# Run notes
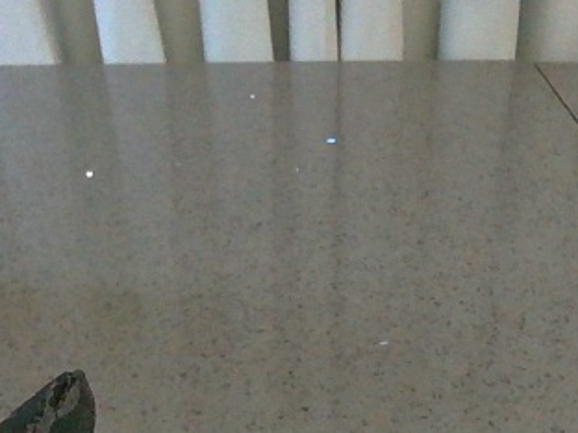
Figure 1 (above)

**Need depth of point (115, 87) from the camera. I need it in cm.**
I'd say 66.7 cm.

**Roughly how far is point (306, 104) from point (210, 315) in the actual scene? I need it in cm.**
roughly 29.3 cm

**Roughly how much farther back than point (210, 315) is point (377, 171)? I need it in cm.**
13.8 cm, approximately.

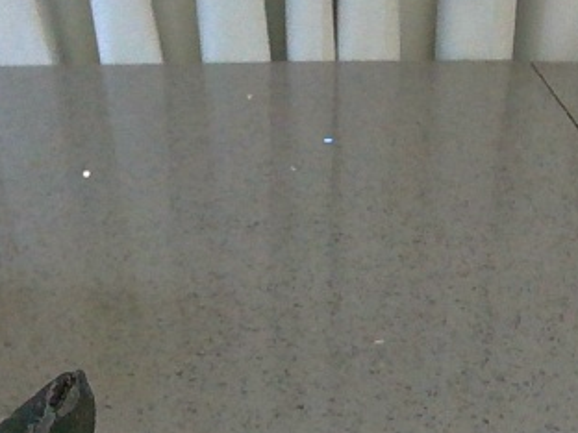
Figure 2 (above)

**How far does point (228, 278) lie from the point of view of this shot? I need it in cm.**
Maybe 40.1 cm.

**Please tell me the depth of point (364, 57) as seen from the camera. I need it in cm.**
Around 72.5 cm.

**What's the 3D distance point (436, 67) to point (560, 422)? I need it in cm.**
Around 45.8 cm, point to point.

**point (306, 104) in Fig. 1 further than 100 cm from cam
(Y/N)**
N.

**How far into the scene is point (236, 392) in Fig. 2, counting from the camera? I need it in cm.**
I'd estimate 32.3 cm.

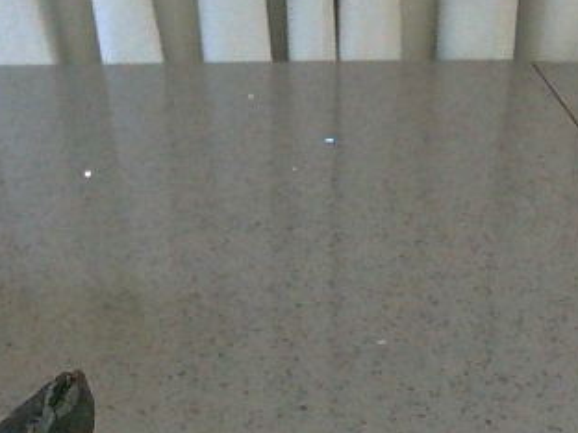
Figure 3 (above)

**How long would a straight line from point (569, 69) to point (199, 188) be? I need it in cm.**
Somewhere around 39.3 cm.

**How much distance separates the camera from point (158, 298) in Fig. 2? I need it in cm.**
Around 38.6 cm.

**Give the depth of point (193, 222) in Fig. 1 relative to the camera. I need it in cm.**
Approximately 45.4 cm.

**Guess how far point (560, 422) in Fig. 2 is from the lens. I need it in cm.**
Close to 30.2 cm.

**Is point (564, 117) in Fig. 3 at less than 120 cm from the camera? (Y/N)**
Y.

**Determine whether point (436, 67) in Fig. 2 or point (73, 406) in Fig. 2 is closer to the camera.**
Pretty sure it's point (73, 406) in Fig. 2.

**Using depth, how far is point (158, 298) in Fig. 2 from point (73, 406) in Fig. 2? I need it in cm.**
29.6 cm

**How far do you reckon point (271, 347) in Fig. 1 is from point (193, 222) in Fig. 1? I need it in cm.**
Around 13.0 cm.

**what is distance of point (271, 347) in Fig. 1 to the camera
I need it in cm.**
Roughly 34.9 cm from the viewpoint.

